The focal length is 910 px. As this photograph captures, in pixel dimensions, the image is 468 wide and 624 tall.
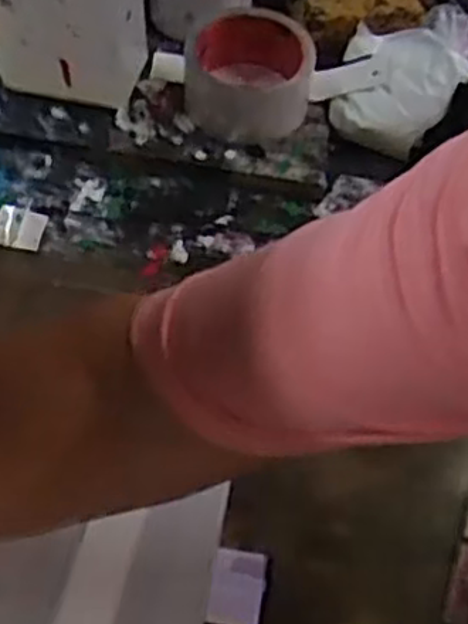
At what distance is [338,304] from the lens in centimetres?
31.8

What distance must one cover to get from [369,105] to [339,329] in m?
0.368

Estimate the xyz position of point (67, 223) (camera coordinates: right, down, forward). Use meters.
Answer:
(-0.111, -0.059, 0.607)

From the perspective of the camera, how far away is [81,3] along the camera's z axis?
595 mm

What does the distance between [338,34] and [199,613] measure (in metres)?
0.424

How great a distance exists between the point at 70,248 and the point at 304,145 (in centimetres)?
18.4

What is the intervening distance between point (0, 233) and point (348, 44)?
0.956 ft

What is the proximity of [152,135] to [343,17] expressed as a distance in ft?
0.569

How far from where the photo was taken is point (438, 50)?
65.0cm

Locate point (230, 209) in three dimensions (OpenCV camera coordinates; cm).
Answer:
(-0.2, -7.2, 63.4)

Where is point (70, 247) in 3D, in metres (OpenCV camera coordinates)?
(-0.107, -0.043, 0.598)

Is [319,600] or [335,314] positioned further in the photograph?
[319,600]

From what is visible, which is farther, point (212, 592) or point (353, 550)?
point (353, 550)

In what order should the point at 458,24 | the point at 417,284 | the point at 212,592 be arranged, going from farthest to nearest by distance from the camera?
1. the point at 458,24
2. the point at 212,592
3. the point at 417,284

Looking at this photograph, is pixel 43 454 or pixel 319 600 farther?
pixel 319 600

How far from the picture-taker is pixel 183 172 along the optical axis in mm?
637

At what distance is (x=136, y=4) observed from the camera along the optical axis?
0.625m

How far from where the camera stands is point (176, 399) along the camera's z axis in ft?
1.172

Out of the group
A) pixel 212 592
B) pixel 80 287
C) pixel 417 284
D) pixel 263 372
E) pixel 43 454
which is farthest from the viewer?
pixel 80 287

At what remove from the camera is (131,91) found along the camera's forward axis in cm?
67.0

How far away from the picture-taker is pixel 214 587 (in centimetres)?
47.8

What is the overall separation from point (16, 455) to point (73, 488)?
0.028 metres

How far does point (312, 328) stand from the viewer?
0.322 metres
